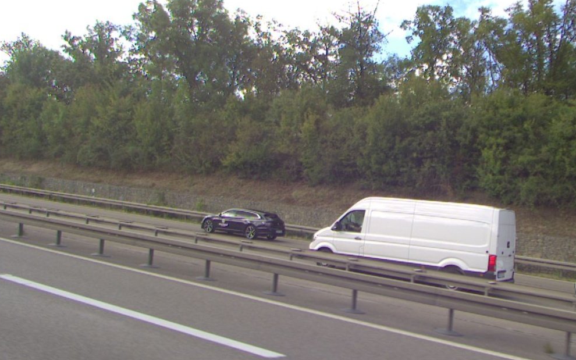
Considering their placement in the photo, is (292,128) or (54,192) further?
(54,192)

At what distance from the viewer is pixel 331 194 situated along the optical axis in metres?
34.8

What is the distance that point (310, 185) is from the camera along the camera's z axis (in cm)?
3654

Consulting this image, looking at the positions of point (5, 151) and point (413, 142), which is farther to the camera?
point (5, 151)

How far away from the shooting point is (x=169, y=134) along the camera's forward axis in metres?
46.8

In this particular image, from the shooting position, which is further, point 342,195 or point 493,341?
point 342,195

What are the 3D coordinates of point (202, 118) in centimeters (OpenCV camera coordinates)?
(-633, -442, 4535)

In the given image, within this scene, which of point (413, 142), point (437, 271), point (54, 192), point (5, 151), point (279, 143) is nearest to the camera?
point (437, 271)

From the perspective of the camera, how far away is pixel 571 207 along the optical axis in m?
26.7

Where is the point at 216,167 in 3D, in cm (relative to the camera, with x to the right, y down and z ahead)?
(-507, -84, 4286)

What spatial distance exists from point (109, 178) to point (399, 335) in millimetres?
41383

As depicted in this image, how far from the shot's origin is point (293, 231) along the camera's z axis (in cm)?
2840

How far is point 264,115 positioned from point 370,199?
1295cm

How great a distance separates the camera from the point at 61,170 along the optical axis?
51.8 meters

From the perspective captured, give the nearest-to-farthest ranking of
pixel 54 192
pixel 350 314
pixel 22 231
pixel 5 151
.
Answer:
pixel 350 314
pixel 22 231
pixel 54 192
pixel 5 151

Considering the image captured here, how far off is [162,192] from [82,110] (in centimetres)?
1526

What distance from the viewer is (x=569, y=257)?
962 inches

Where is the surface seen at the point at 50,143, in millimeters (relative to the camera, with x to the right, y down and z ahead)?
(-20600, -2944, 53826)

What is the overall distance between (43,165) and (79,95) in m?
6.90

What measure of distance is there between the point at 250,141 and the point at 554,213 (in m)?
20.8

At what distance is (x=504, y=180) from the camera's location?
28.4 m

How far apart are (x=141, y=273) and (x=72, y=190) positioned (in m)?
37.9

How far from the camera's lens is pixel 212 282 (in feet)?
42.2
